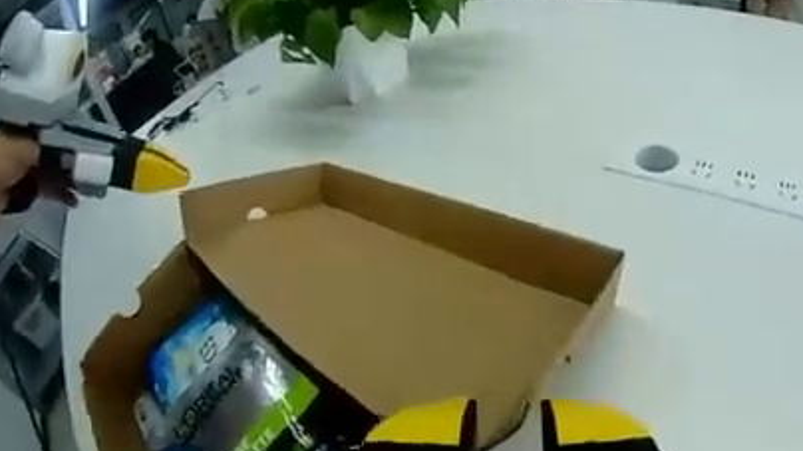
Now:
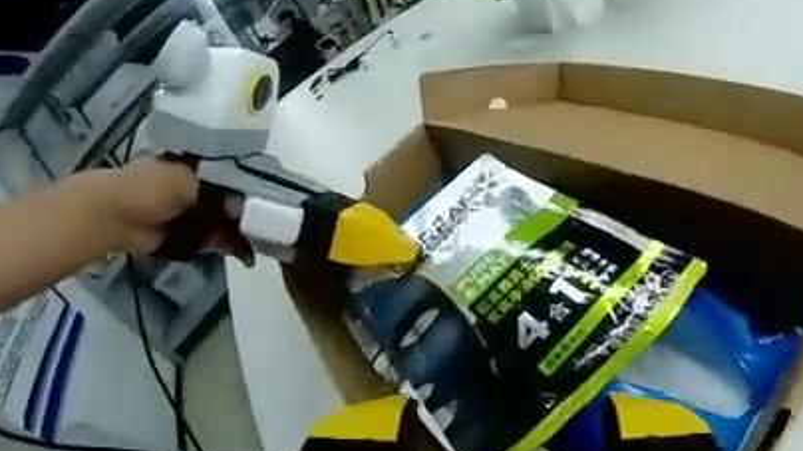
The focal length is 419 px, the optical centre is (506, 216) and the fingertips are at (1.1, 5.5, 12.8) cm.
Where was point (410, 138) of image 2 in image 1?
[171, 257]
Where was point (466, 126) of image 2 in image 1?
[210, 259]
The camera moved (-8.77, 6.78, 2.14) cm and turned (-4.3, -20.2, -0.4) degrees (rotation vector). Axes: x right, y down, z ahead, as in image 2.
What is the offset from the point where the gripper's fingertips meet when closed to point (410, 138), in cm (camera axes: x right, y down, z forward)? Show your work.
Same point in image 1: (171, 257)
Lens distortion: too large to triangulate
Depth ~ 30.8 cm
Right of the camera ~ -7.3 cm
Down from the camera ~ -6.0 cm
From the fingertips = (right, down, depth) - fingertips = (-7.3, -6.0, 30.8) - (1.1, 5.5, 12.8) = (-8.4, -11.5, 18.0) cm
Would the fingertips close on that exact spot? no
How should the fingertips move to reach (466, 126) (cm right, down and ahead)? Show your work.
Same point in image 1: (210, 259)
Lens distortion: too large to triangulate
Depth ~ 28.3 cm
Right of the camera ~ -2.8 cm
Down from the camera ~ -6.3 cm
From the fingertips = (right, down, depth) - fingertips = (-2.8, -6.3, 28.3) - (1.1, 5.5, 12.8) = (-3.9, -11.8, 15.5) cm
Would the fingertips close on that exact spot? no
